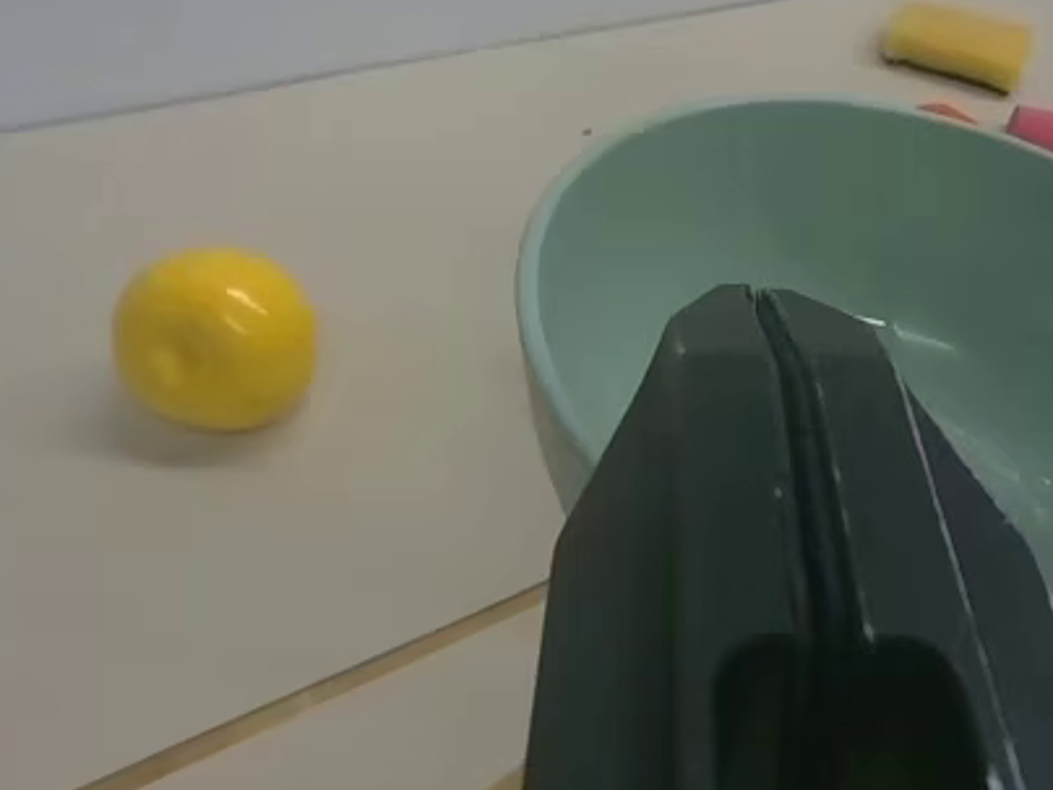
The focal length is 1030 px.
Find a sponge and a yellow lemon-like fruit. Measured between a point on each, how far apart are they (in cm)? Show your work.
Sponge: pixel (960, 43), depth ≈ 68.6 cm
Yellow lemon-like fruit: pixel (212, 324), depth ≈ 32.9 cm
Offset across the image ≈ 37.6 cm
Depth offset = 68.6 - 32.9 = 35.7 cm
Total distance = √(offset across the image² + depth offset²) = √(37.6² + 35.7²) = 51.8 cm
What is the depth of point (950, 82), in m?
0.686
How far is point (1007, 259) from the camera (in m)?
0.226
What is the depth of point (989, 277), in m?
0.227
